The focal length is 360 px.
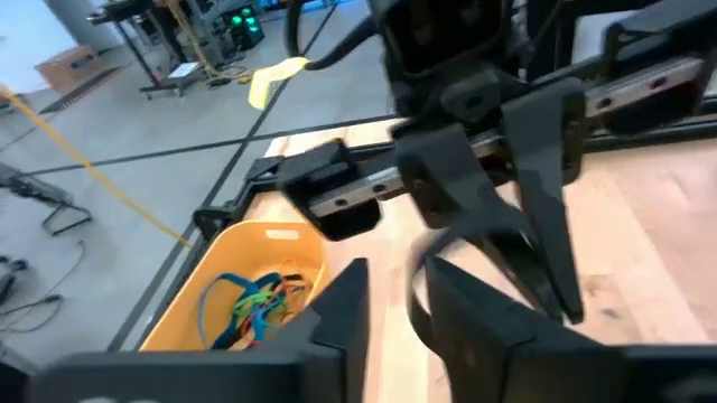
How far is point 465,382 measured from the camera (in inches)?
3.03

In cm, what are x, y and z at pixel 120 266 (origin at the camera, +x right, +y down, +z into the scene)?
(-130.3, 33.5, 194.3)

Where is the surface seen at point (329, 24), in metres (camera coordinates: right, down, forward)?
(-0.368, -2.106, 4.198)

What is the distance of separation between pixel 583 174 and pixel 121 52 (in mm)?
6241

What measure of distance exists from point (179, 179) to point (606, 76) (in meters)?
2.740

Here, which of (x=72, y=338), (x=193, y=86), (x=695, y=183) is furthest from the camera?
(x=193, y=86)

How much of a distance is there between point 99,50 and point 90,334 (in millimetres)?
4890

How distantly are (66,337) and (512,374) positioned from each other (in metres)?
2.195

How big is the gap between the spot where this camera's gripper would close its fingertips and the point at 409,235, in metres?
0.360

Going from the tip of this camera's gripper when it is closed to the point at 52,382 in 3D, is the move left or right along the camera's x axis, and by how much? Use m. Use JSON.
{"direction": "left", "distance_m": 0.040}

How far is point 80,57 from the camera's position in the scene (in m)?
5.014

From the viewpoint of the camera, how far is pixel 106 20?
341.8cm

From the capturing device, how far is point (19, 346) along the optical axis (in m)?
1.684

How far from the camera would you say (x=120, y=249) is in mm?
2068

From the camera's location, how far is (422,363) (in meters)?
0.341

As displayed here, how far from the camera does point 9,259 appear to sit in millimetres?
2217

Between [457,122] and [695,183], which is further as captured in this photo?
[695,183]

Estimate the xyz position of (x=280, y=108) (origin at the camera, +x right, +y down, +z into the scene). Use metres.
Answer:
(-0.675, -0.809, 3.021)

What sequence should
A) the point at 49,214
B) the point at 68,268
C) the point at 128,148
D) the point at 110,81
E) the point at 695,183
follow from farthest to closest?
1. the point at 110,81
2. the point at 128,148
3. the point at 49,214
4. the point at 68,268
5. the point at 695,183

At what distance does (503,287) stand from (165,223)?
2.211 metres

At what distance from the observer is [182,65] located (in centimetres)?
420.5

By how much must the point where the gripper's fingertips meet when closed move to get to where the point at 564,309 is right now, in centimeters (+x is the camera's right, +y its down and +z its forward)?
(5.2, 1.3, 0.0)

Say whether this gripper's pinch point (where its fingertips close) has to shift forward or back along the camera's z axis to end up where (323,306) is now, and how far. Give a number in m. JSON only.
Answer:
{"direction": "back", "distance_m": 0.036}

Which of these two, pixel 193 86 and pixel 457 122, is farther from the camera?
pixel 193 86

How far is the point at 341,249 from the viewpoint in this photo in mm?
478

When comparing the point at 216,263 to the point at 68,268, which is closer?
the point at 216,263

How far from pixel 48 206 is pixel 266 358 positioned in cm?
354.6
